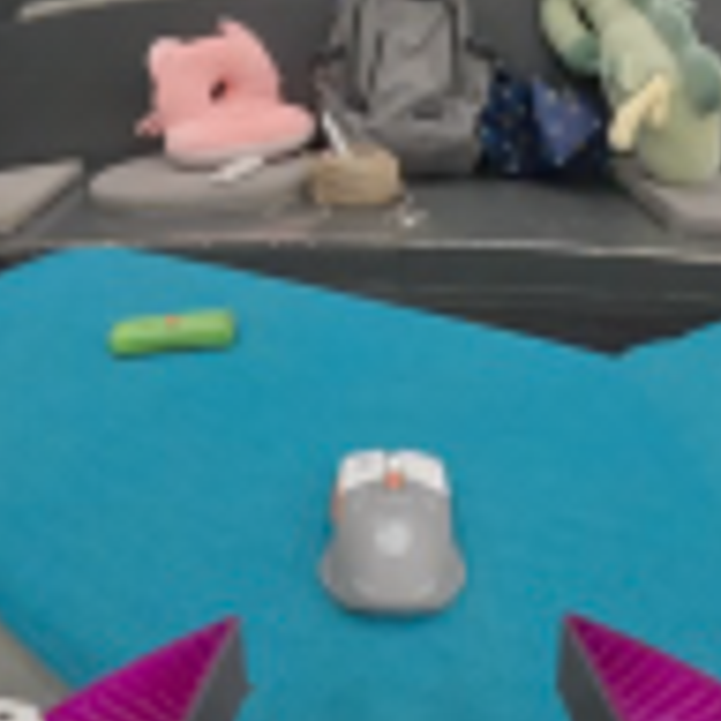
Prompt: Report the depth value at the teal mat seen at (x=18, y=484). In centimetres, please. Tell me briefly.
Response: 39.2 cm from the camera.

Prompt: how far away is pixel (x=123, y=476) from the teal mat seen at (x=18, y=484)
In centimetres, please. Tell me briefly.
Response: Just about 7.7 cm.

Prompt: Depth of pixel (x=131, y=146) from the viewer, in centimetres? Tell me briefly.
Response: Its depth is about 137.7 cm.

